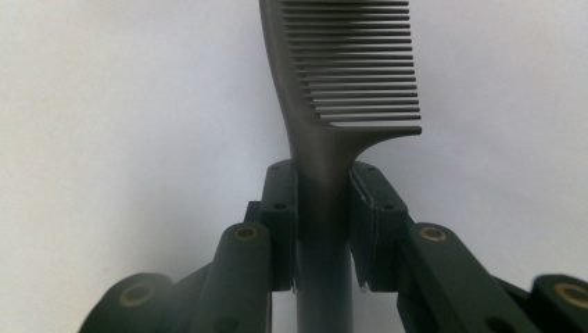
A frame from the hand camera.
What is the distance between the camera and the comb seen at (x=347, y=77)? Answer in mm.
about 77mm
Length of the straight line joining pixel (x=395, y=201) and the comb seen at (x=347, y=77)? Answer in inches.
about 1.3in
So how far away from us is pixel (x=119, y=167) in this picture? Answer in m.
about 0.172m
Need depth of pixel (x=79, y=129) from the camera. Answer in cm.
about 18.2cm
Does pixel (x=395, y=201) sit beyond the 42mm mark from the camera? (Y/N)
Y
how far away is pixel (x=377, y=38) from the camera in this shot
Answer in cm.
about 7.8cm
